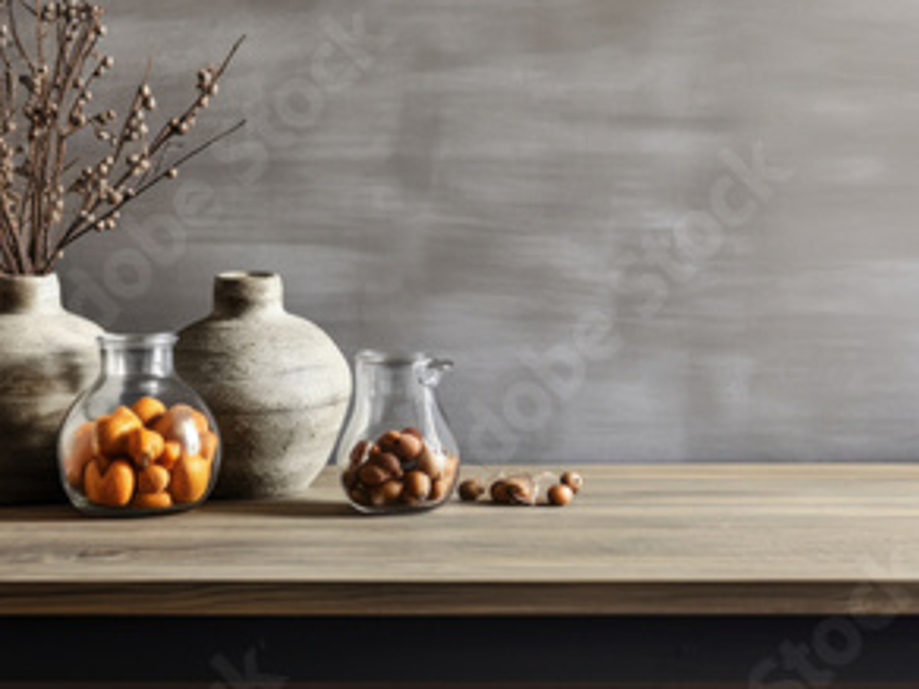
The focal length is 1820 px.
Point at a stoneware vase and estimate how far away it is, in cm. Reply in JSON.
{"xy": [4, 394], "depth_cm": 162.5}
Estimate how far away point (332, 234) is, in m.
1.892
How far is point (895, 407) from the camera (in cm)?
190.2
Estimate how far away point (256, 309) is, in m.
1.717
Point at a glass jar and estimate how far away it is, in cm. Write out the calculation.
Location: (140, 435)
Edge pixels: (136, 514), (140, 335)
Apparent size = sqrt((140 - 136)**2 + (514 - 335)**2) = 179 px
Actual size ~ 15.8 cm
Depth = focal length * actual size / apparent size = 1820 * 15.8 / 179 = 160.6 cm
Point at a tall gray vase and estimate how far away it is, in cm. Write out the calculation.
Location: (265, 385)
Edge pixels: (234, 275), (294, 492)
Apparent size = sqrt((294 - 234)**2 + (492 - 275)**2) = 225 px
Actual size ~ 20.8 cm
Depth = focal length * actual size / apparent size = 1820 * 20.8 / 225 = 168.2 cm
